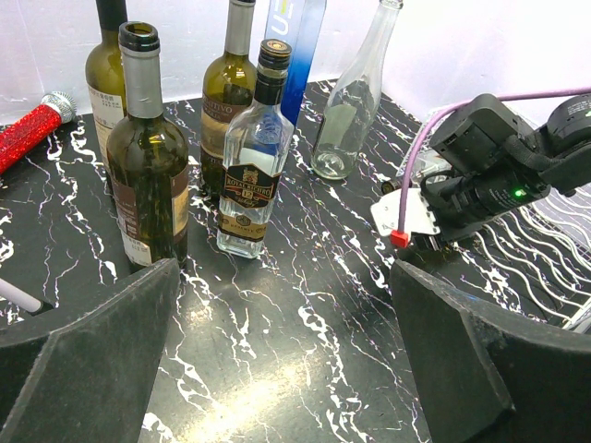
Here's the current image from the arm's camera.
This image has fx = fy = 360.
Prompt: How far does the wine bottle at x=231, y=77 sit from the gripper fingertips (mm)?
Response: 347 mm.

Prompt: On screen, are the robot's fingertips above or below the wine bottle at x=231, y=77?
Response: Below.

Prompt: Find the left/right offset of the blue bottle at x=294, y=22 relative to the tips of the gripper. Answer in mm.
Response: Right by 8 mm.

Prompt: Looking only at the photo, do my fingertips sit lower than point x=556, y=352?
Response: No.

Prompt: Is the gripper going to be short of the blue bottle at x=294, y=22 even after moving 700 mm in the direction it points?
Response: No.

